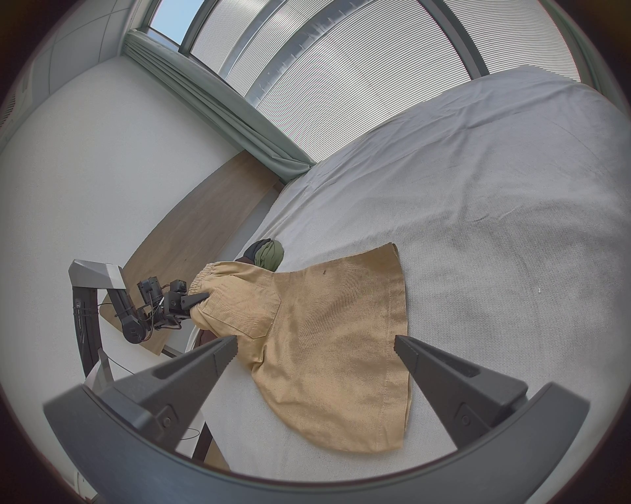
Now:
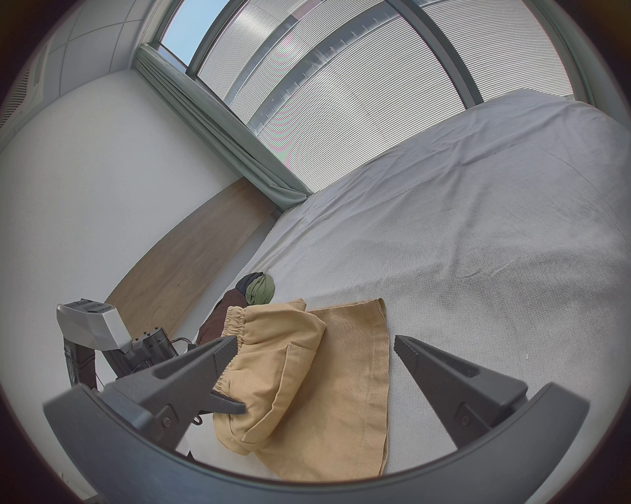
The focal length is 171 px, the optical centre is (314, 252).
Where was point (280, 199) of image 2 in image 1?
[283, 170]
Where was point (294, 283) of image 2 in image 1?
[303, 244]
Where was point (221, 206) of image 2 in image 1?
[224, 180]
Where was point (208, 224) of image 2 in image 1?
[212, 198]
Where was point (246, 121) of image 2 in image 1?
[244, 94]
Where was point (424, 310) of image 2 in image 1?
[436, 251]
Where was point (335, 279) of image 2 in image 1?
[345, 234]
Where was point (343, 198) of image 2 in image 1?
[348, 164]
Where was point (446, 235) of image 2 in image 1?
[454, 187]
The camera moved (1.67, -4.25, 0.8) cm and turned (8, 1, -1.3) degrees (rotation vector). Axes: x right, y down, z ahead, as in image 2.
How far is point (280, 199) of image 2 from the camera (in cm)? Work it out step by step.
Match in image 1: (283, 170)
Lens distortion: too large to triangulate
Depth by eye: about 129.9 cm
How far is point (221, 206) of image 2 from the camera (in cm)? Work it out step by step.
Match in image 1: (224, 180)
Lens distortion: too large to triangulate
Depth by eye: about 110.6 cm
